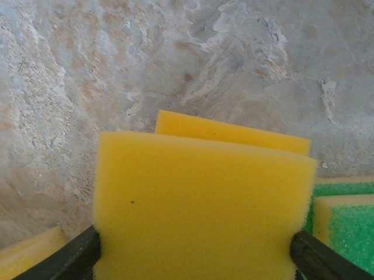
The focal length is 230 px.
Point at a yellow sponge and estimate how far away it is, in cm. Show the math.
Position in the image: (199, 204)
Opposite edges: (93, 205), (307, 205)
Span in the image = 307 - 93 = 214 px
Real span: about 7.5 cm
Depth = focal length * real span / span in the image = 230 * 7.5 / 214 = 8.1 cm
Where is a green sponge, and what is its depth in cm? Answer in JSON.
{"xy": [349, 229], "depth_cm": 9.1}
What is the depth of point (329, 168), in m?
0.129
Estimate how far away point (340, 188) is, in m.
0.109
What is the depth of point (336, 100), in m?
0.127
